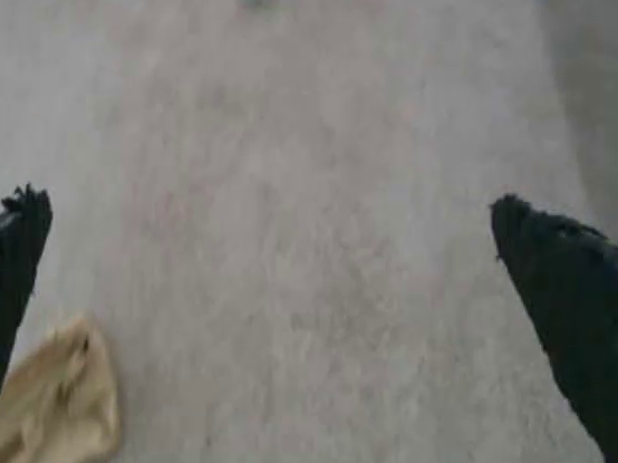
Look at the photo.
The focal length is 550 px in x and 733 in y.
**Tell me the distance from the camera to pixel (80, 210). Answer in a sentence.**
It's about 45.5 centimeters away.

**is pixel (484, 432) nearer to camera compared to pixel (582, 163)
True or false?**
true

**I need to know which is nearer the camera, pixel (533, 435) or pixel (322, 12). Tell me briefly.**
pixel (533, 435)

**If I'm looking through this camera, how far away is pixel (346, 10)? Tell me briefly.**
Roughly 60.1 centimeters.

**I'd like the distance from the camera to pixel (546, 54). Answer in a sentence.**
The camera is 57.0 centimeters from pixel (546, 54).

